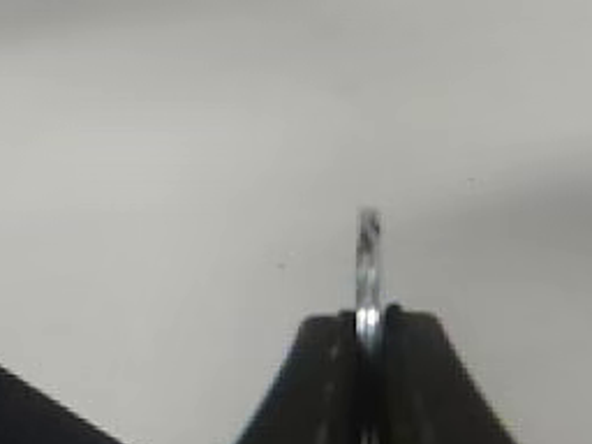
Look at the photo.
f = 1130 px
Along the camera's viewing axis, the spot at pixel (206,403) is 12.8 inches out.
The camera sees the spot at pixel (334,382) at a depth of 4.0 inches.
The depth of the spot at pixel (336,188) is 14.6 inches.
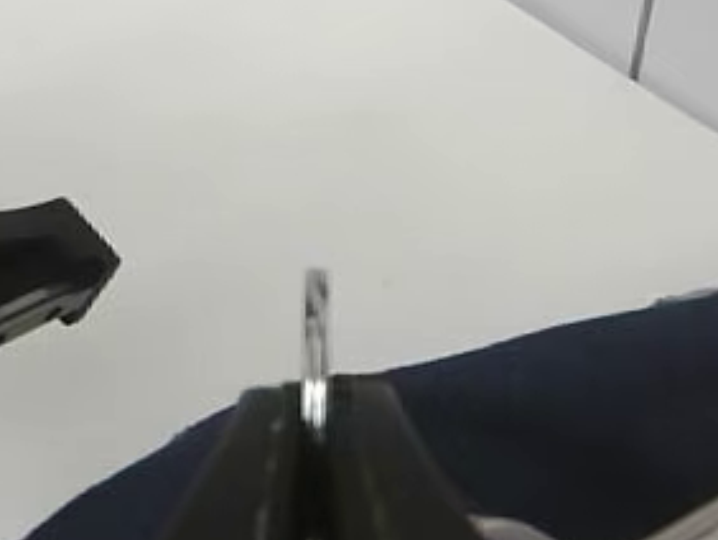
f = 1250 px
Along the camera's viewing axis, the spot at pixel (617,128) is 24.2 inches out.
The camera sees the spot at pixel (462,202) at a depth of 22.8 inches.
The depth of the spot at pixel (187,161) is 23.7 inches.
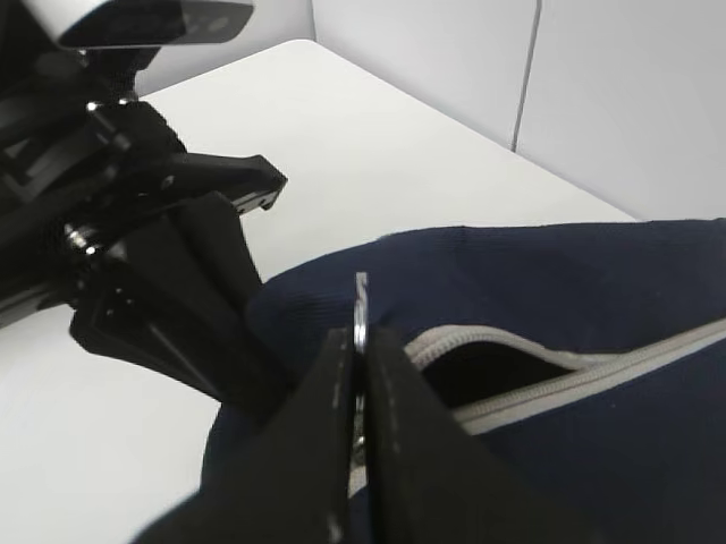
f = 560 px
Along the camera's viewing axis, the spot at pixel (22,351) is 18.2 inches out.
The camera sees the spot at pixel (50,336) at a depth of 18.6 inches.
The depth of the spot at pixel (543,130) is 23.5 inches.
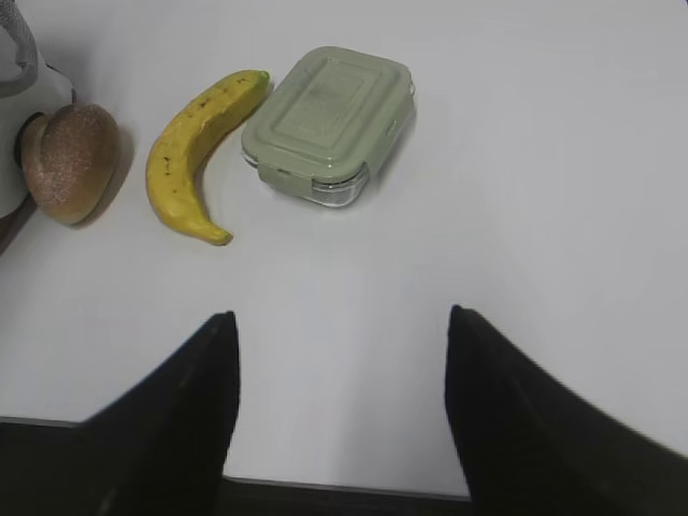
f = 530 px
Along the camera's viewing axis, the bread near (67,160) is 15.5 inches out.
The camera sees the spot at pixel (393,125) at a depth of 16.0 inches.
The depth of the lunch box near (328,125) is 15.6 inches.
